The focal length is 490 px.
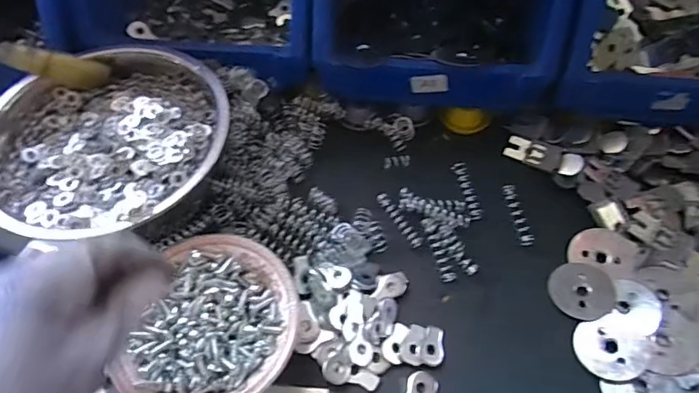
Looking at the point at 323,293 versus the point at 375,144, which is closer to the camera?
the point at 323,293

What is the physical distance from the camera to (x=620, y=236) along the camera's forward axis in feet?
1.282

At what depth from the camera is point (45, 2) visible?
39.3 centimetres

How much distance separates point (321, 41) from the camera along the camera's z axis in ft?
1.316

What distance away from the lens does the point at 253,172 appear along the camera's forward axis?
412mm

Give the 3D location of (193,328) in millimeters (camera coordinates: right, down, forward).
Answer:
(-103, 87, 324)

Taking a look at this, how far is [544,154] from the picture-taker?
1.421 feet

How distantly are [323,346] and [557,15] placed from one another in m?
0.306

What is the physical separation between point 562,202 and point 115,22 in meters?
0.426

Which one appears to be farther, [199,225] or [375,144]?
[375,144]

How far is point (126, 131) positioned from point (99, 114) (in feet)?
0.139

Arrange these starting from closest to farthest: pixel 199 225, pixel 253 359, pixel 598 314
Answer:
1. pixel 253 359
2. pixel 598 314
3. pixel 199 225

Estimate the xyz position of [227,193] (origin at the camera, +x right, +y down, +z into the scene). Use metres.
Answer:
(-0.100, -0.002, 0.403)

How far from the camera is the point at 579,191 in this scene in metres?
0.412

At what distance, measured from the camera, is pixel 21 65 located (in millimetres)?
383

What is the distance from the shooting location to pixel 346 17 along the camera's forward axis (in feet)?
1.467

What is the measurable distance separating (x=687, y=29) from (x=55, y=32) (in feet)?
1.783

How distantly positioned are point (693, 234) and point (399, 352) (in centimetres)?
24.9

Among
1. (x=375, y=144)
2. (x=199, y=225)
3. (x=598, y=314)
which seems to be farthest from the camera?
(x=375, y=144)

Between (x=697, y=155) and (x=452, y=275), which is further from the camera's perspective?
(x=697, y=155)

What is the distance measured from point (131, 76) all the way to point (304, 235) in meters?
0.207

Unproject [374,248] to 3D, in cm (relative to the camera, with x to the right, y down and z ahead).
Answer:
(2.0, 4.1, 39.0)

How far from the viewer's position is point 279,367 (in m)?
0.305
